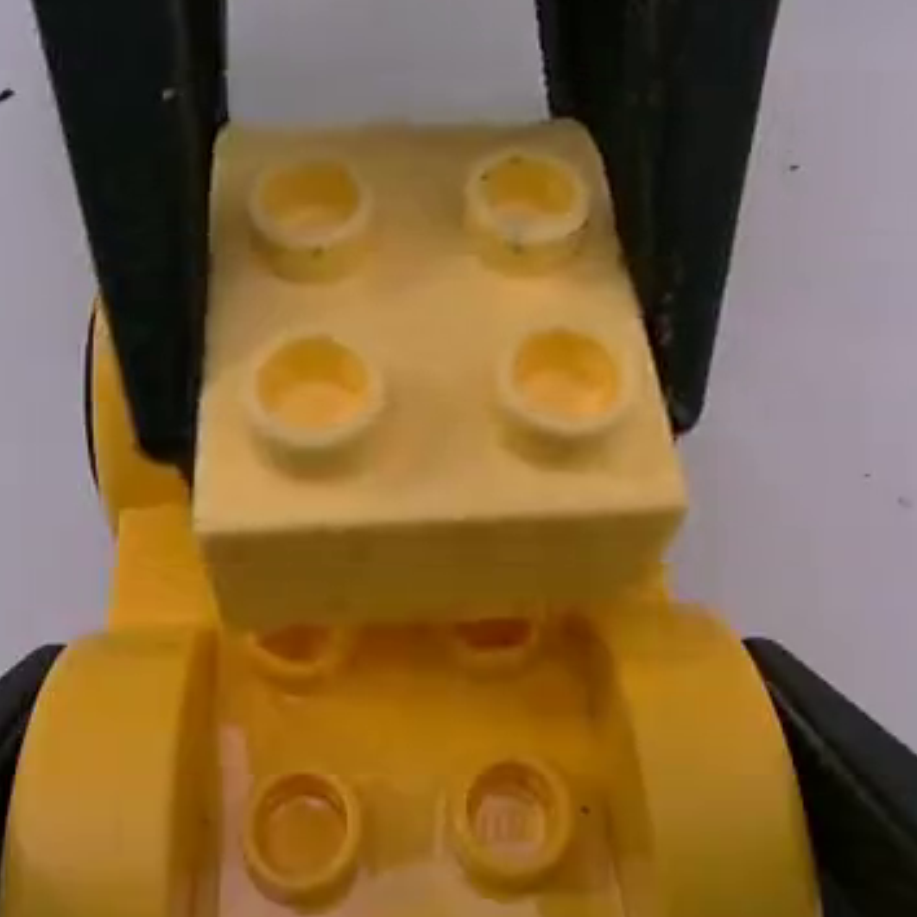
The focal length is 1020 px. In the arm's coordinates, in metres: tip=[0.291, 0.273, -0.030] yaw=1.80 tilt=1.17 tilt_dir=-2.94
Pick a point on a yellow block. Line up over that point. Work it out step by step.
Yellow block: at (436, 436)
Spot straight below the gripper: (420, 703)
Error right in the image: about -0.001 m
Error up in the image: about 0.004 m
Image right, in the arm's axes = (cos(yaw), sin(yaw)) = (cos(1.80), sin(1.80)) = (-0.227, 0.974)
Image up, in the arm's axes = (-sin(yaw), cos(yaw)) = (-0.974, -0.227)
Move = error right * image right + error up * image up = -0.001 * (-0.227, 0.974) + 0.004 * (-0.974, -0.227) = (-0.004, -0.002) m
Goal = tip + move = (0.291, 0.273) + (-0.004, -0.002) = (0.287, 0.271) m
Distance to move = sqrt((-0.004)^2 + (-0.002)^2) = 0.004 m
Lined up before the move (within 0.02 m)? 0.004 < 0.02, so yes
